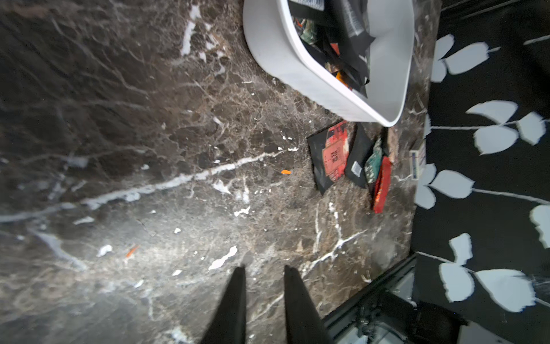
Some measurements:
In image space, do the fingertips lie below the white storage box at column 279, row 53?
Yes.
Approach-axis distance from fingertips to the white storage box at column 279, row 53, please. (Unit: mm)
111 millimeters.
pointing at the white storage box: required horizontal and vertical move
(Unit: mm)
8 millimeters right, then 94 millimeters up.
